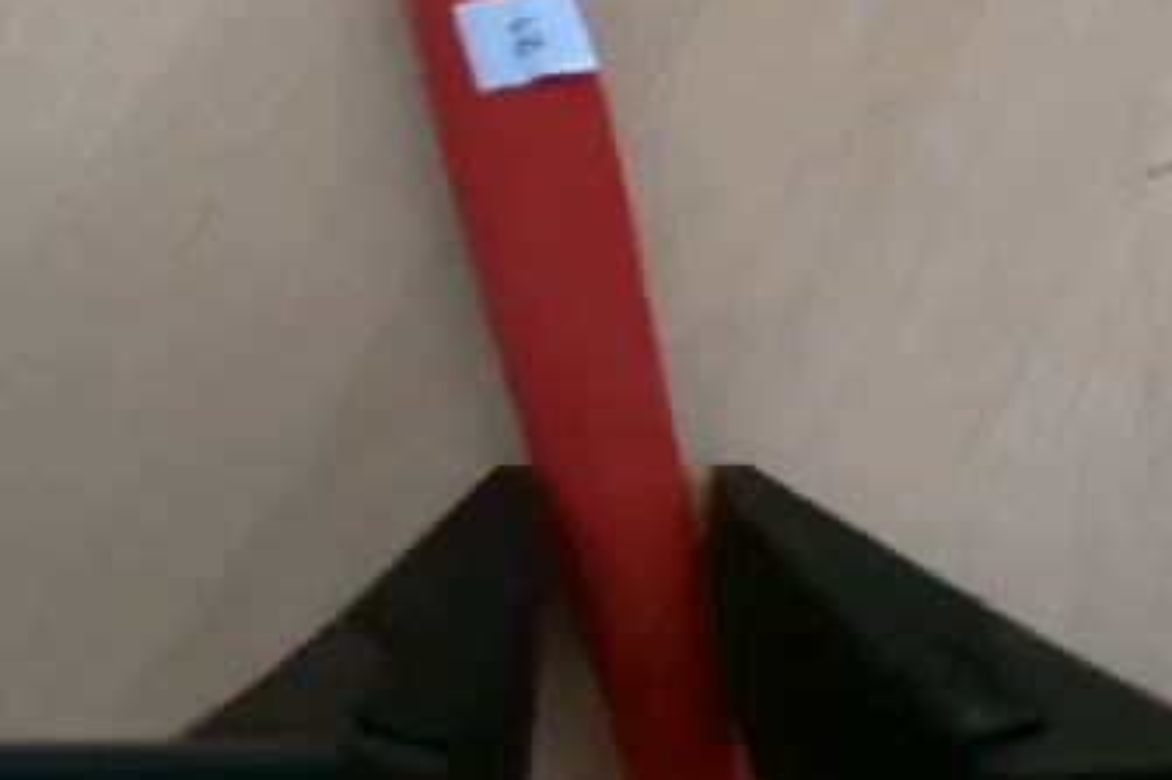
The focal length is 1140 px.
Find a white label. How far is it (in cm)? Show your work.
Pixel: (523, 33)
Edge pixels: (468, 49), (584, 24)
Span in pixels = sqrt((584 - 468)^2 + (49 - 24)^2) = 119 px
Real span ≈ 1.0 cm
Depth = focal length * real span / span in pixels = 1140 * 1.0 / 119 = 9.6 cm
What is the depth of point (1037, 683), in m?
0.06
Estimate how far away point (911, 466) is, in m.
0.11
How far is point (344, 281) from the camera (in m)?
0.11
